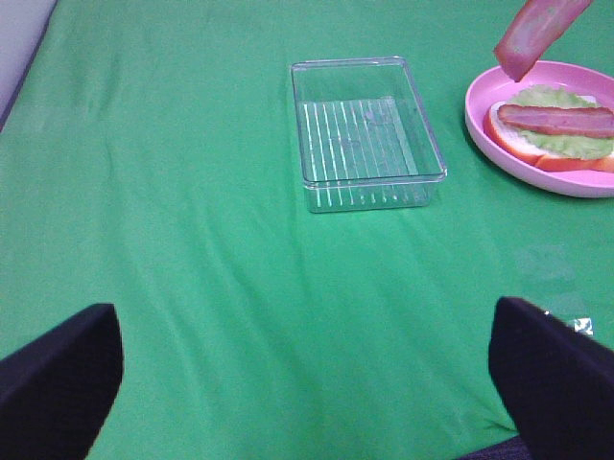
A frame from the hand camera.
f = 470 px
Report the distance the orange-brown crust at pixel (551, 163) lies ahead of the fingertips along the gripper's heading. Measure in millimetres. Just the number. 362
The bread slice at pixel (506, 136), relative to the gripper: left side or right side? right
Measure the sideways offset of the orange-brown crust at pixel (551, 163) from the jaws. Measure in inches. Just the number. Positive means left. -10.0
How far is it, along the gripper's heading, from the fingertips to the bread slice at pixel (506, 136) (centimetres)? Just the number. 38.8
